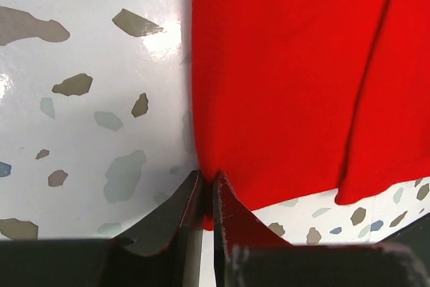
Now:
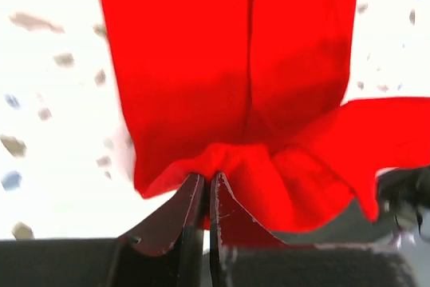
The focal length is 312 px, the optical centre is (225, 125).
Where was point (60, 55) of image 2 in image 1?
[65, 80]
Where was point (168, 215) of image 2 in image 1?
on the gripper
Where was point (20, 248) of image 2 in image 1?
on the gripper
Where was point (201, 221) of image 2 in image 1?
on the gripper
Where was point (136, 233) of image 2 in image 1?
on the gripper
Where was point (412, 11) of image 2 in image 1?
out of view
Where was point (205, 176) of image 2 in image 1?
on the gripper
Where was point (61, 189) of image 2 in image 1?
hidden
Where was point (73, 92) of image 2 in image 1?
[98, 137]
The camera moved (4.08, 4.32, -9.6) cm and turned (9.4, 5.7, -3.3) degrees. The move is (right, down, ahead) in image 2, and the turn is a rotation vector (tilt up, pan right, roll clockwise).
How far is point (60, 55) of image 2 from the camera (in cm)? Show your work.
In image 1: (65, 80)
Lens distortion: small
Without the rotation = (65, 80) rotated by (-9.4, -5.7, 3.3) degrees = (28, 120)
Parallax in y = 120 - 55 = 65 px
Pixels from centre = 120 - 125 = -5 px
Depth = (focal length · move down - pixels from centre · move ahead) / parallax = (312 · 4.32 - (-5) · (-9.6)) / 65 = (1347.84 - 48) / 65 = 1299.84 / 65 = 20.0 cm
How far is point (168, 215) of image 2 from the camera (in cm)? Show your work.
In image 1: it moves with the camera, so can't triangulate
Depth by eye ≈ 9.0 cm
